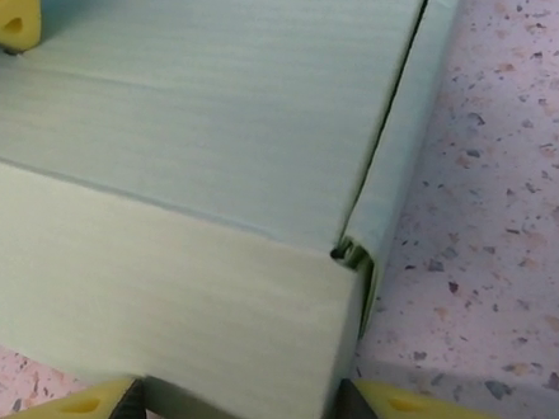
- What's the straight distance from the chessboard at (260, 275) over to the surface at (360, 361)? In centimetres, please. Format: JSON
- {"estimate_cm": null}
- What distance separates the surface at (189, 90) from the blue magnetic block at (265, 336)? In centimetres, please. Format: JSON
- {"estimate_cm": null}
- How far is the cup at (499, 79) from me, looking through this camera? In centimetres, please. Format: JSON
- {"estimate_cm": null}
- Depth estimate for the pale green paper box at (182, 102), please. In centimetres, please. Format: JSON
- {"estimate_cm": 8.6}
